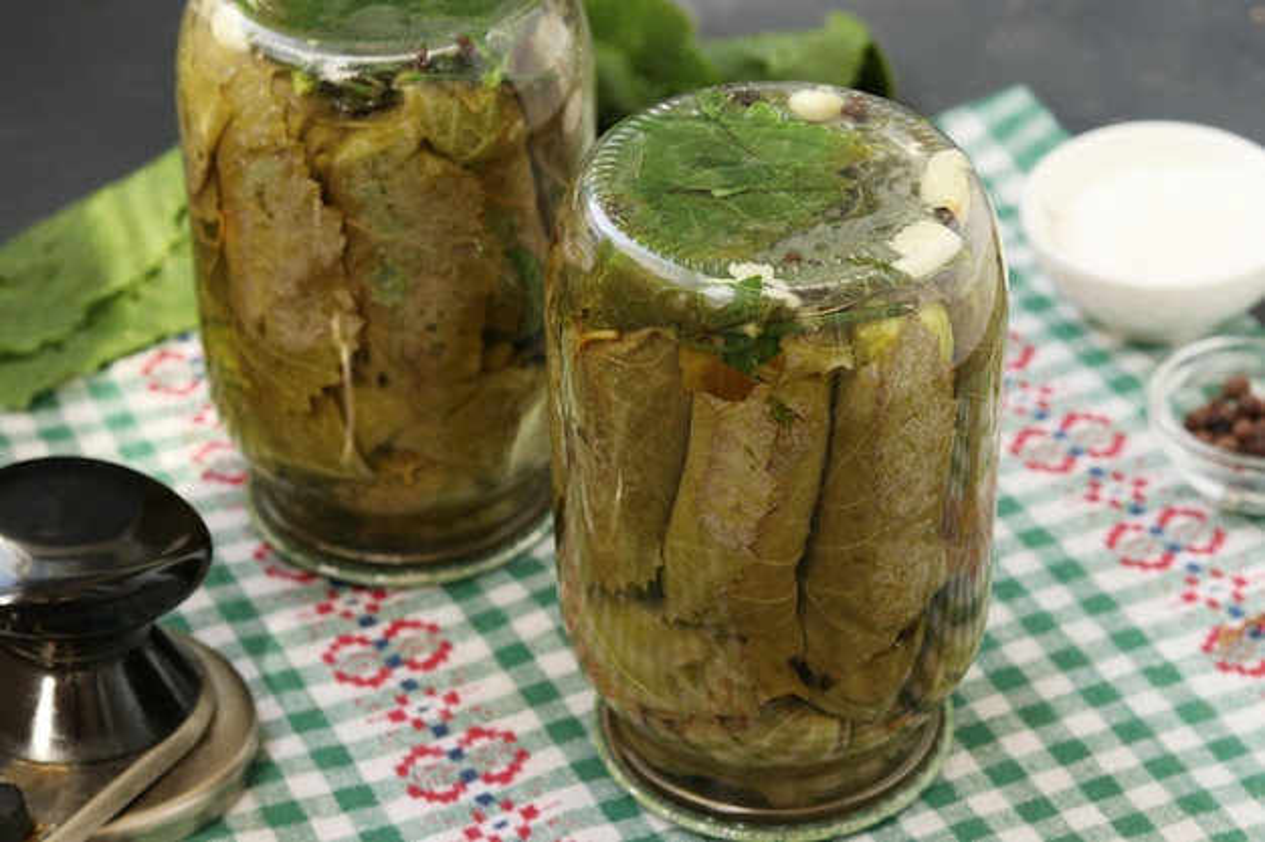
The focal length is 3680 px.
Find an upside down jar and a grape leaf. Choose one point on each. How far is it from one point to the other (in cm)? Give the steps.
Upside down jar: pixel (776, 453), depth ≈ 81.4 cm
Grape leaf: pixel (730, 178), depth ≈ 83.5 cm
Difference across the image ≈ 6.3 cm
Depth difference = 83.5 - 81.4 = 2.1 cm
Total distance = √(difference across the image² + depth difference²) = √(6.3² + 2.1²) = 6.6 cm
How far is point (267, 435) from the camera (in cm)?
95.2
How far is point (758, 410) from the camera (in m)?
0.809
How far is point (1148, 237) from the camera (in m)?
1.074
